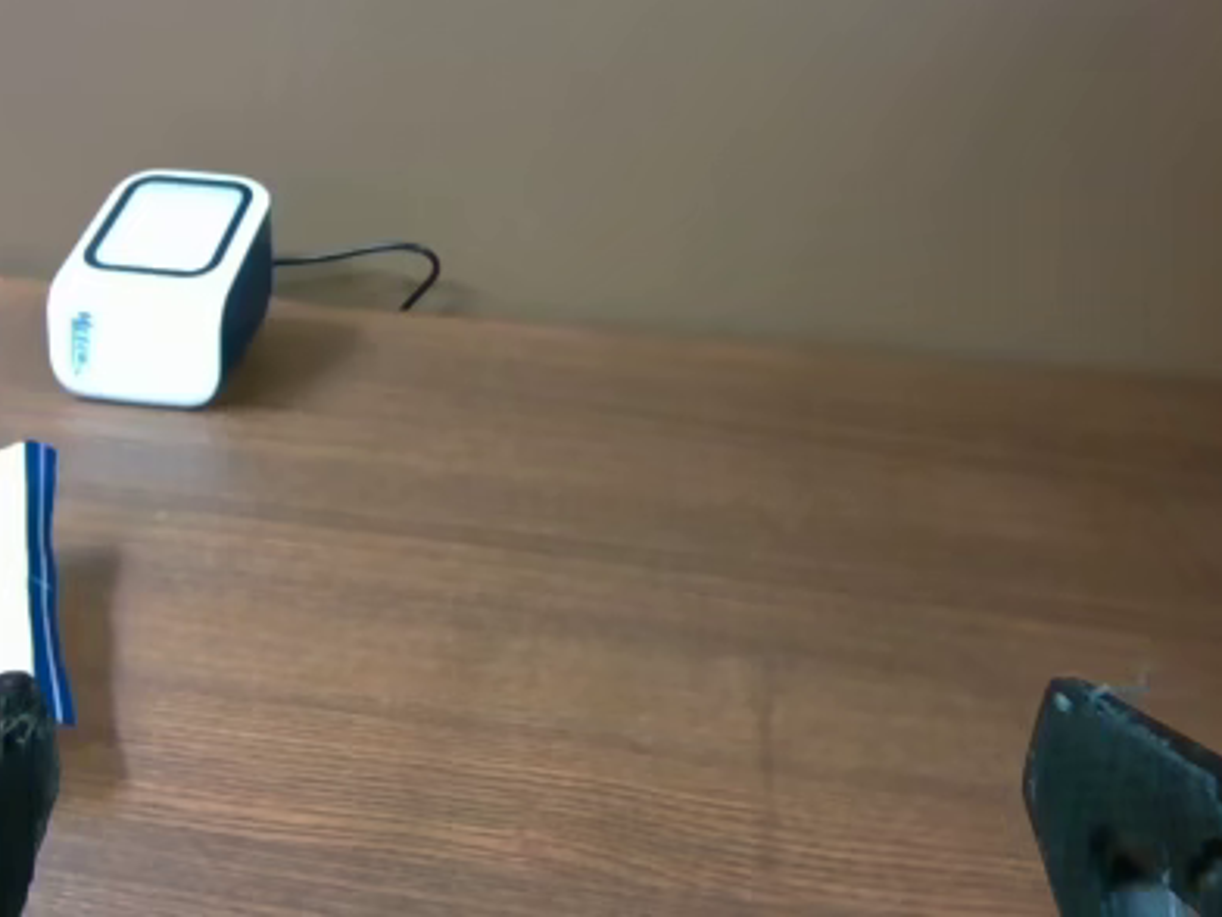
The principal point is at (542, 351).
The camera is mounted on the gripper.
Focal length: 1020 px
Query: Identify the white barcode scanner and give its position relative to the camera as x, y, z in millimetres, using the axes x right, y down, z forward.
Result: [-187, -38, 503]
